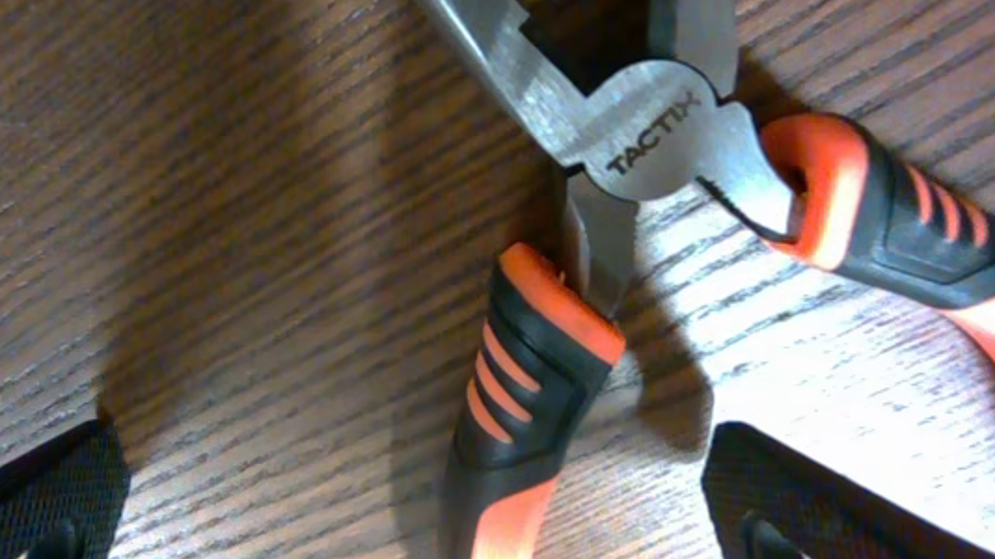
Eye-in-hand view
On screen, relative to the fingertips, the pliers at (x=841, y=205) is higher.
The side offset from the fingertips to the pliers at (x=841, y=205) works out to 4.9 cm to the right.
